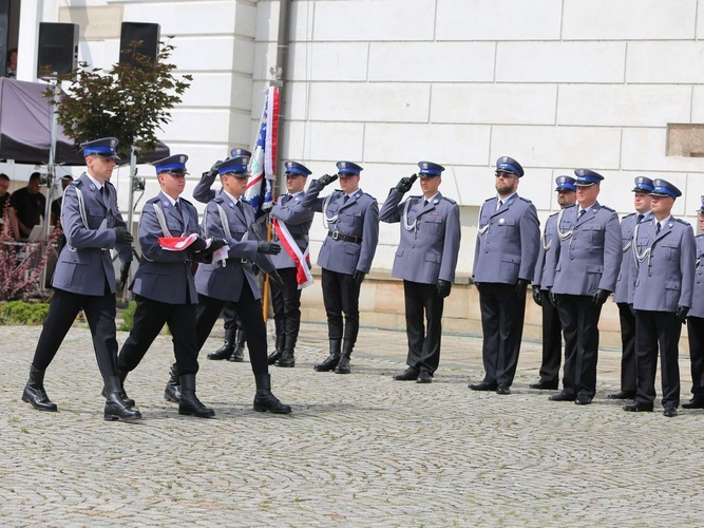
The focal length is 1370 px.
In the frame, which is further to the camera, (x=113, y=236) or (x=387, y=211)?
(x=387, y=211)

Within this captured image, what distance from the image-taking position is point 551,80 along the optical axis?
615 inches

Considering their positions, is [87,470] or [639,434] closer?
[87,470]

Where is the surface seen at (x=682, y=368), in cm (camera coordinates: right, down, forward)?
(337, 106, 1388)

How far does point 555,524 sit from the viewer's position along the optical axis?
6.25m

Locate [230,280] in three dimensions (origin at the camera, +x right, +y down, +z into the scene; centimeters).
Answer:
(-82, 11, 926)

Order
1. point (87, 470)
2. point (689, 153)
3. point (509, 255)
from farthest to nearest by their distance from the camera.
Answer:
1. point (689, 153)
2. point (509, 255)
3. point (87, 470)

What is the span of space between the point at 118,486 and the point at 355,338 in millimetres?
5625

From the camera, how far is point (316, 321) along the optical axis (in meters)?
16.8

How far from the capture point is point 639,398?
10.4 meters

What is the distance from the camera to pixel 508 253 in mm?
11254

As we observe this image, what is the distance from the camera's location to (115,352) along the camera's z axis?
887 cm

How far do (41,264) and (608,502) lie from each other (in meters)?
10.5

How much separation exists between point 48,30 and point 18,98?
1.03 metres

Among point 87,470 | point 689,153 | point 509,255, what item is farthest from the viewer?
point 689,153

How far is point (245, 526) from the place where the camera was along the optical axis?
5.90 meters

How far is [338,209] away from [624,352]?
283cm

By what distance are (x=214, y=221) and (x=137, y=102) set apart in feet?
22.3

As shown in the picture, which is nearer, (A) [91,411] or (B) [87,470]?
(B) [87,470]

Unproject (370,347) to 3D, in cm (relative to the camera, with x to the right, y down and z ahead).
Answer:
(20, 88, 1426)

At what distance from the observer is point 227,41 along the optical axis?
1727 centimetres

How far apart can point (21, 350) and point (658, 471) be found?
6757 millimetres

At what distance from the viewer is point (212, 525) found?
589 centimetres
